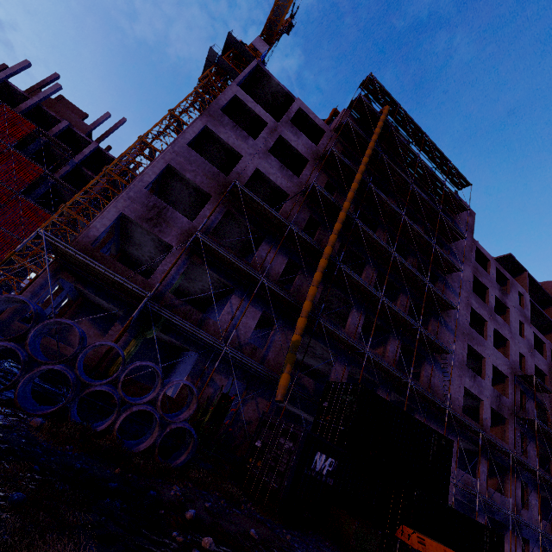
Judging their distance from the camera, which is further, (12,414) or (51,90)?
(51,90)

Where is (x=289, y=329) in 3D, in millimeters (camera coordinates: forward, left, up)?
(16500, -799, -3171)

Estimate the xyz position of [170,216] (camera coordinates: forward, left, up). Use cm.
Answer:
(1473, 564, 320)

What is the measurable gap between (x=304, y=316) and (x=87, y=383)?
30.2ft

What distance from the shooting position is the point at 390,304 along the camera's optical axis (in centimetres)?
1878

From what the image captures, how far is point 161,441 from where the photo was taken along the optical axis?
31.8ft

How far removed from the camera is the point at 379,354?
1950cm

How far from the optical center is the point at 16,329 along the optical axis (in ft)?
35.0

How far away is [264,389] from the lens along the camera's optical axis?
14820 mm

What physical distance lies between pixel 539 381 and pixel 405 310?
17204mm

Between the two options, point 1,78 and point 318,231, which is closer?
point 318,231

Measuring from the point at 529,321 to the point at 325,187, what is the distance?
29982mm

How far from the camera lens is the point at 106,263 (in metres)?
12.7

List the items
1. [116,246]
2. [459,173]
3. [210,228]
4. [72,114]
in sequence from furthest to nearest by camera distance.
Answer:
[72,114] > [459,173] > [116,246] > [210,228]

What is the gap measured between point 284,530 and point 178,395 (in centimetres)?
718

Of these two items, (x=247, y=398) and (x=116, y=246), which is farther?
(x=116, y=246)

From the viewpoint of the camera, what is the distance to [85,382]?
7547 millimetres

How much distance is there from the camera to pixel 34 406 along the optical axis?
24.1ft

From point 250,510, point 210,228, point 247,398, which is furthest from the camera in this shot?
point 210,228

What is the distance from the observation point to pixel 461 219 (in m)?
30.7

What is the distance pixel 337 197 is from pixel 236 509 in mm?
19775

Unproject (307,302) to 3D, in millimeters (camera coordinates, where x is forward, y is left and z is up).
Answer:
(14430, -1646, -1375)

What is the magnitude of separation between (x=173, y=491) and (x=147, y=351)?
48.5ft
